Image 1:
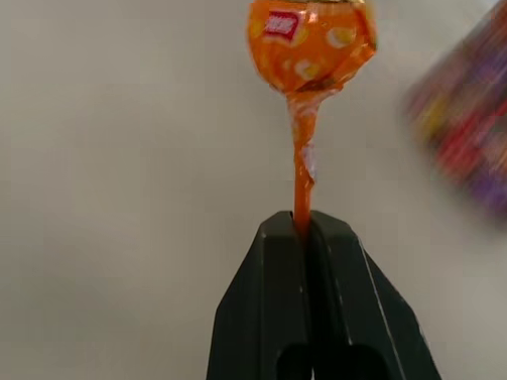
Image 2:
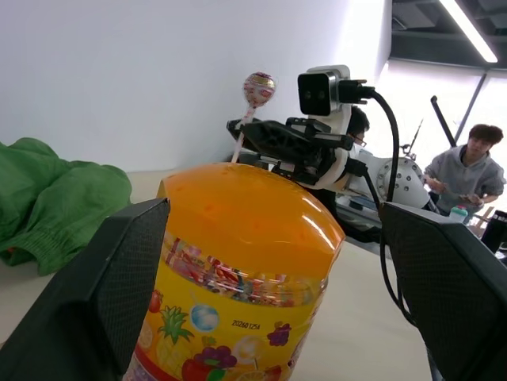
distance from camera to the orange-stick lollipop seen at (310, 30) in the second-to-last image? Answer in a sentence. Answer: The orange-stick lollipop seen at (310, 30) in the second-to-last image sits 9.4 centimetres from the camera.
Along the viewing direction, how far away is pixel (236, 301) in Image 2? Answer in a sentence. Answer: Pixel (236, 301) in Image 2 appears at a camera distance of 15.6 centimetres.
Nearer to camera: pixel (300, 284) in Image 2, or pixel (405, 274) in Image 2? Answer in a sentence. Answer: Checking pixel (300, 284) in Image 2 against pixel (405, 274) in Image 2, the one with less depth is pixel (405, 274) in Image 2.
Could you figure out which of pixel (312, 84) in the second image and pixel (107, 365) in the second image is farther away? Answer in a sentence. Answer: Comparing how far pixel (312, 84) in the second image and pixel (107, 365) in the second image are from the camera, the farther is pixel (312, 84) in the second image.
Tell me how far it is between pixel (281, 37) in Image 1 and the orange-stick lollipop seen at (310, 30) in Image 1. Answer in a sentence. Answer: distance from pixel (281, 37) in Image 1 to the orange-stick lollipop seen at (310, 30) in Image 1 is roughly 0.7 centimetres
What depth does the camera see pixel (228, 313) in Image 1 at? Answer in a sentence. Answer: The camera sees pixel (228, 313) in Image 1 at a depth of 6.4 centimetres.
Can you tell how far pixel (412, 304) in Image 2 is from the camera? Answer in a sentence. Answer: In camera coordinates, pixel (412, 304) in Image 2 has a depth of 8.3 centimetres.
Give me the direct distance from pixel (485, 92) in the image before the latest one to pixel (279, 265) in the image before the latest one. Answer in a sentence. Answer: distance from pixel (485, 92) in the image before the latest one to pixel (279, 265) in the image before the latest one is roughly 20.0 centimetres
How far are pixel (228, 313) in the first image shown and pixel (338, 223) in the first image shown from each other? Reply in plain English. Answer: Straight-line distance, pixel (228, 313) in the first image shown to pixel (338, 223) in the first image shown: 3.1 centimetres.
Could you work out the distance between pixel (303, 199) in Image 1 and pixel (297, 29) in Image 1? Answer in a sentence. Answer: From pixel (303, 199) in Image 1 to pixel (297, 29) in Image 1 it is 4.1 centimetres.
